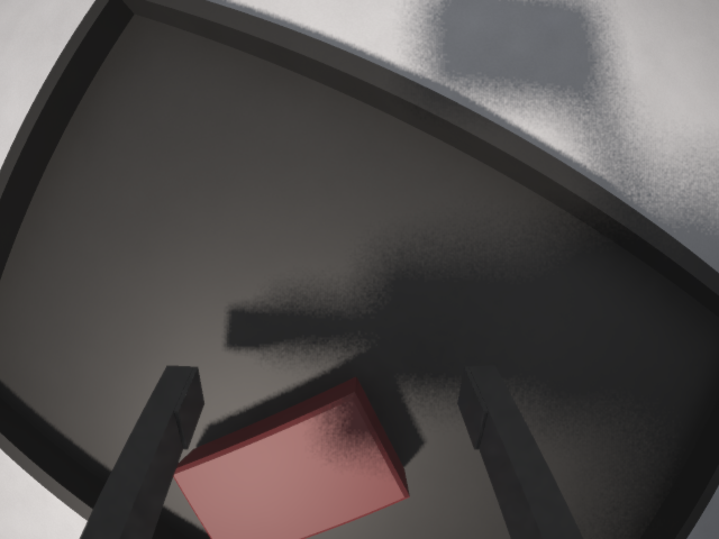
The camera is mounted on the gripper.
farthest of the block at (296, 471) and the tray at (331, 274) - The tray
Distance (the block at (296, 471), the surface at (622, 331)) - 11.9 centimeters
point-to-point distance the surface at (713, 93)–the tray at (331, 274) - 18.3 centimeters
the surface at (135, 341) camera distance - 14.5 centimeters
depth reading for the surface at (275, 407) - 14.4 centimeters
